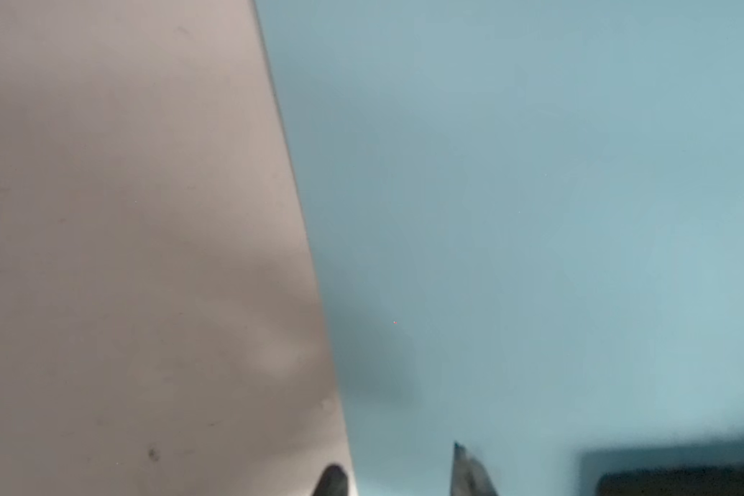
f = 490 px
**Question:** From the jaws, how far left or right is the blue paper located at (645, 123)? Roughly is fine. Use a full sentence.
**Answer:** With respect to the gripper tips, the lateral displacement of the blue paper located at (645, 123) is 0.05 meters right.

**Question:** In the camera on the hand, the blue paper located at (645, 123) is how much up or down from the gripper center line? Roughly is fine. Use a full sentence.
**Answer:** According to the wrist camera, the blue paper located at (645, 123) sits relative to the claw's center line at 0.06 meters up.

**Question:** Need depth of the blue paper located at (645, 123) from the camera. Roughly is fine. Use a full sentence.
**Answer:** The distance from the camera to the blue paper located at (645, 123) is 0.09 meters.

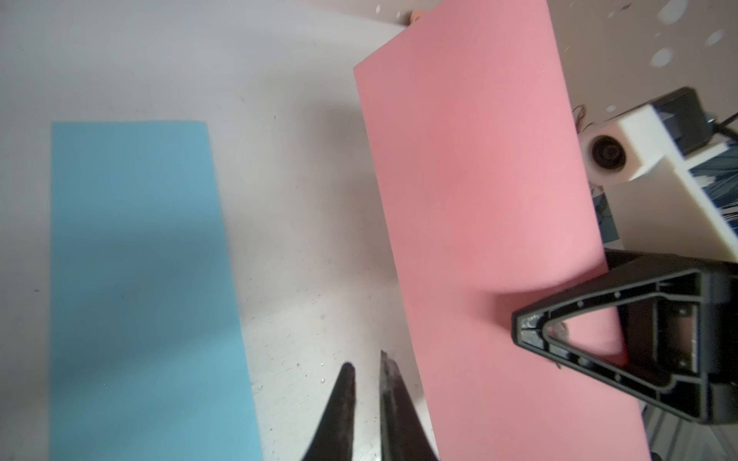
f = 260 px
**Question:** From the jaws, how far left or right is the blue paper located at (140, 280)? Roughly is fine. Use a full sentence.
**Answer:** With respect to the gripper tips, the lateral displacement of the blue paper located at (140, 280) is 0.17 meters left.

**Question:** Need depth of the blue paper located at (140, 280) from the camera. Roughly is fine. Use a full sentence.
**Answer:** The distance from the camera to the blue paper located at (140, 280) is 0.19 meters.

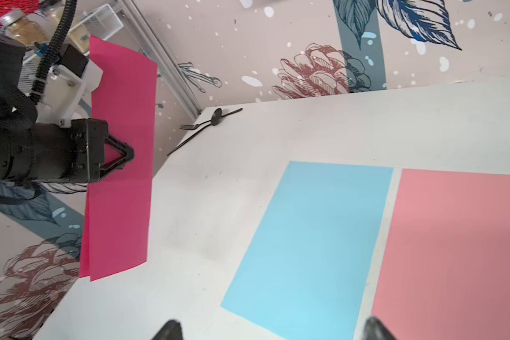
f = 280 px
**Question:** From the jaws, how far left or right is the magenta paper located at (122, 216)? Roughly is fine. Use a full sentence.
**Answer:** With respect to the gripper tips, the lateral displacement of the magenta paper located at (122, 216) is 0.21 meters left.

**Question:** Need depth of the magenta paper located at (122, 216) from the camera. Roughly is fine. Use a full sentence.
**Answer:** The distance from the camera to the magenta paper located at (122, 216) is 0.38 meters.

